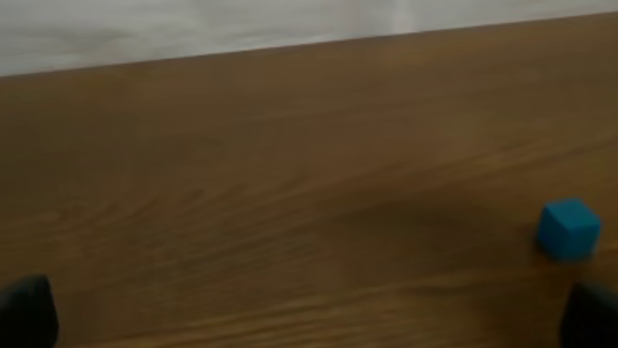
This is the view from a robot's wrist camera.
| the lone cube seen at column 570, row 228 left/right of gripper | right |
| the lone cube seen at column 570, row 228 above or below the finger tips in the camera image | above |
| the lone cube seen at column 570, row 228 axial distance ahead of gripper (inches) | 7.9 |
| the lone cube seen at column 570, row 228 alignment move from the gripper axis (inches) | right 6.0 / down 5.2 |
